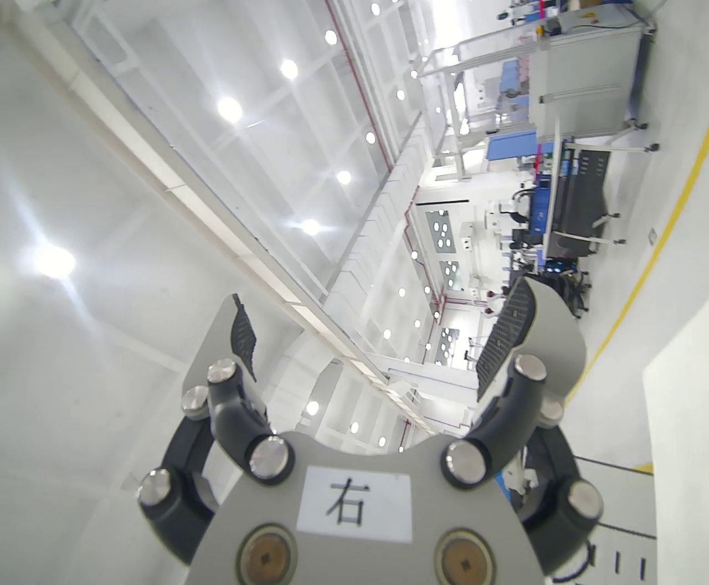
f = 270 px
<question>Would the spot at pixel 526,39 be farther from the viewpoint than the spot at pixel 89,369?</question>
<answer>no</answer>
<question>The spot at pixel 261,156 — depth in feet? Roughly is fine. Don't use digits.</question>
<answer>fifteen feet</answer>
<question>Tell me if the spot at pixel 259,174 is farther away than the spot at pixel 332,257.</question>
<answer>no</answer>
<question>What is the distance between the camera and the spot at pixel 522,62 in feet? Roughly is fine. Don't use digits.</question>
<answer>eight feet</answer>
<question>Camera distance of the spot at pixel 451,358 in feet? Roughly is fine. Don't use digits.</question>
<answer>twenty-six feet</answer>
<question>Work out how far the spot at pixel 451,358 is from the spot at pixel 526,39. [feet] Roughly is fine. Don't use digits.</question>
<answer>twenty-four feet</answer>
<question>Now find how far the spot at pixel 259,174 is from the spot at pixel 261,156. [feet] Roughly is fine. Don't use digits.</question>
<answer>one foot</answer>
